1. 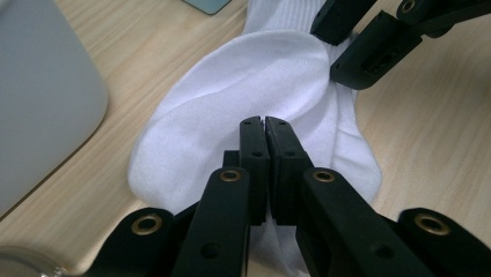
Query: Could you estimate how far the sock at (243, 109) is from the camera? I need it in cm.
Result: 11.0
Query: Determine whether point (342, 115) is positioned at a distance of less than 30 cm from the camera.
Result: yes
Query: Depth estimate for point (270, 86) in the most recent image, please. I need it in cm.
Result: 11.2
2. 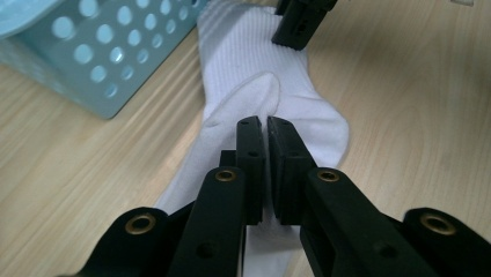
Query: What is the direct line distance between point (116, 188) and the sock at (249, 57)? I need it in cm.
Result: 12.1
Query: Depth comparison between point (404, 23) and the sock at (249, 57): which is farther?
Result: point (404, 23)
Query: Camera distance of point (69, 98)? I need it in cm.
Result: 15.6
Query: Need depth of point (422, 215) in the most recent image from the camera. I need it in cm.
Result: 6.0
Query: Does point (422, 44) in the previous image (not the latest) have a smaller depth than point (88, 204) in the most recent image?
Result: no
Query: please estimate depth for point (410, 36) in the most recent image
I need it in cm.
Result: 20.4
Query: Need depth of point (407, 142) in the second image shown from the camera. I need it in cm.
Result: 16.5
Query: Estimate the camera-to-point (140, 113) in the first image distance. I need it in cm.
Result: 14.5
